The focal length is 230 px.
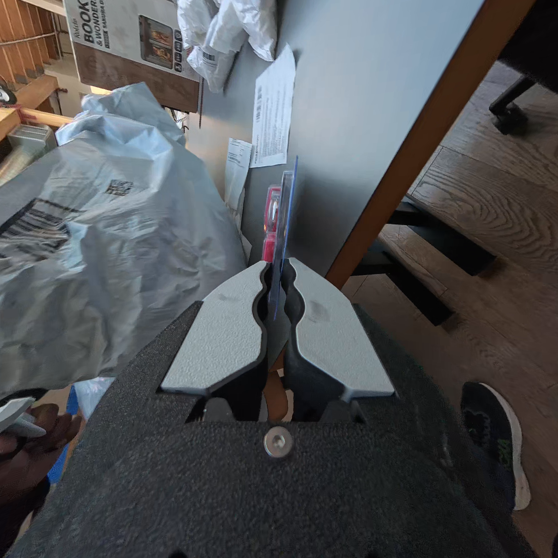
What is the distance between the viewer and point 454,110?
13.2 centimetres

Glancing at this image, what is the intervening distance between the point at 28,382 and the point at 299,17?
1.267 feet

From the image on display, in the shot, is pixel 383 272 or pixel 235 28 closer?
pixel 235 28

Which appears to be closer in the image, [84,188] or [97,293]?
[97,293]

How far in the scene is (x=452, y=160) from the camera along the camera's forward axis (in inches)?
28.85

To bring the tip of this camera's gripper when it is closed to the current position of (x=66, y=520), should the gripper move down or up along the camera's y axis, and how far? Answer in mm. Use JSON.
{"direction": "down", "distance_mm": 52}

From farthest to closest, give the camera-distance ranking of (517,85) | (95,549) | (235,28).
1. (517,85)
2. (235,28)
3. (95,549)

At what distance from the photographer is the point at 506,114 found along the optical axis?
578 millimetres

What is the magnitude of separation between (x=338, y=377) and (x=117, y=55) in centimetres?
72.5

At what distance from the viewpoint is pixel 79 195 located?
22.3cm

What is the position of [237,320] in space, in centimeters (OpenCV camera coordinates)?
(-1.5, 1.5, 8.6)

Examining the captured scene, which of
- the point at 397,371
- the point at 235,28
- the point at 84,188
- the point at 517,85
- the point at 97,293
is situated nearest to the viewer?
the point at 397,371

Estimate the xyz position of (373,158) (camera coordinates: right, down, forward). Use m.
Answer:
(0.062, -0.079, 0.154)

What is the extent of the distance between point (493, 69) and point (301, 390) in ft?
3.307

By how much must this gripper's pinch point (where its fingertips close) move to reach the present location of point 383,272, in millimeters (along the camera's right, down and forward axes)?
(392, -15, 730)

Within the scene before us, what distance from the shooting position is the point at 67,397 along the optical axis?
859 millimetres

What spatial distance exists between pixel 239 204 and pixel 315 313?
0.308 m

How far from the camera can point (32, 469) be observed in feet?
1.098

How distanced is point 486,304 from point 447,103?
0.772m

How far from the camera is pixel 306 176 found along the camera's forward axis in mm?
217

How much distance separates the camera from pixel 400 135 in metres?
0.137

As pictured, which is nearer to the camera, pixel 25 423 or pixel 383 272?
pixel 25 423

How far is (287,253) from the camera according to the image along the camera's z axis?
0.253m

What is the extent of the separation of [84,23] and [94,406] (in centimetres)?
66.8

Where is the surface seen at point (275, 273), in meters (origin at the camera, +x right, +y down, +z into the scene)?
(-0.002, -0.003, 0.136)

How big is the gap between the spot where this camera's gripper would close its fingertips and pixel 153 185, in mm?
182

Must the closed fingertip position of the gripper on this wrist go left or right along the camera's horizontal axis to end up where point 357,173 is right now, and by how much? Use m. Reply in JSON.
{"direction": "right", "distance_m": 0.056}
